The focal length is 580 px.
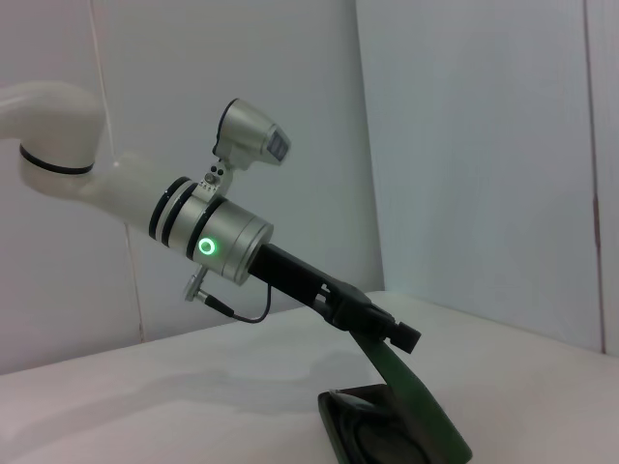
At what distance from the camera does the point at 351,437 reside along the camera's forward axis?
0.45 metres

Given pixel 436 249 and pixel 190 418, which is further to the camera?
pixel 436 249

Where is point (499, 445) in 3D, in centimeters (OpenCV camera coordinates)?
(14.1, 16.3, 45.4)

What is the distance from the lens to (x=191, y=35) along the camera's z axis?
791 mm

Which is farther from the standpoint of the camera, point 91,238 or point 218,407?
point 91,238

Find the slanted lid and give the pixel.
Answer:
[416,400]

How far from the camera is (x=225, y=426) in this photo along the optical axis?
0.54 m

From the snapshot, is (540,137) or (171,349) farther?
(171,349)

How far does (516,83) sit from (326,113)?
1.116 feet

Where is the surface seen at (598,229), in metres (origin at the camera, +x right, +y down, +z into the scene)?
(0.276, -0.004, 0.577)

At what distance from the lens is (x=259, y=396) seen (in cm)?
59.8

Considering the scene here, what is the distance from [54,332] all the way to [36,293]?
2.22 inches

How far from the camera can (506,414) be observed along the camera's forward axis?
504 mm

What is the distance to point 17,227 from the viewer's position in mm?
727

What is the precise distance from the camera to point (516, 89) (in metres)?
0.64

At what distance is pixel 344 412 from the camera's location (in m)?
0.49

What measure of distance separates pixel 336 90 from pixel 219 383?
493 millimetres

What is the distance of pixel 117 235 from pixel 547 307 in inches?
21.46
